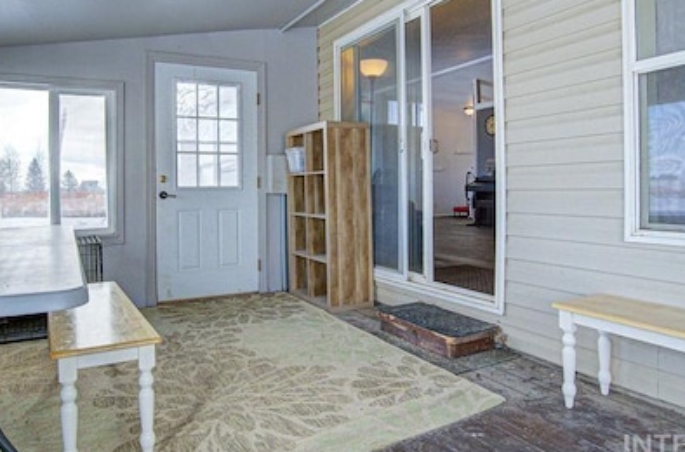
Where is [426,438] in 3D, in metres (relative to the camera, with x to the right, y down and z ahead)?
(0.32, 0.83, 2.04)

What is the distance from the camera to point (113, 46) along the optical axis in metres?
4.07

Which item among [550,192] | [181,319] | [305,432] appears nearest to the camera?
[305,432]

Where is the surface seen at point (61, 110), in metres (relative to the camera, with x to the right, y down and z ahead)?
(-2.33, -0.96, 3.97)

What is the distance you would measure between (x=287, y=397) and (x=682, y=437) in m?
1.61

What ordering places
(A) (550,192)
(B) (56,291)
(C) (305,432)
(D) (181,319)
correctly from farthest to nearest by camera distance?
(D) (181,319) > (A) (550,192) > (C) (305,432) > (B) (56,291)

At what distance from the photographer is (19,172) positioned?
12.6ft

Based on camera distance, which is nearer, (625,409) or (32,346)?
(625,409)

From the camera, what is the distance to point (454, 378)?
104 inches

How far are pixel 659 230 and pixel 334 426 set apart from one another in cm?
167

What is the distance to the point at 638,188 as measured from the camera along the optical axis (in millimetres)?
2374

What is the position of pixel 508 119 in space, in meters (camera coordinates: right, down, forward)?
(0.97, -0.63, 2.94)

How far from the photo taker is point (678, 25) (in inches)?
86.5

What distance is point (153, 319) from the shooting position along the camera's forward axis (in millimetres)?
3882

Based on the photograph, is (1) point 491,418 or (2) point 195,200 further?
(2) point 195,200

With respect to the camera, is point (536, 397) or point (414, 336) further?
point (414, 336)

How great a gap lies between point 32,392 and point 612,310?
9.05ft

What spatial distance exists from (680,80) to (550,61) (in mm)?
642

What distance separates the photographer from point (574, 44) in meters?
2.56

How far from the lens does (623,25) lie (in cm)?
234

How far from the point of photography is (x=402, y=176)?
3.87 meters

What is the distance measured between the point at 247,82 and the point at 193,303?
83.2 inches

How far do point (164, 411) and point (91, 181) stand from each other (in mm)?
2550
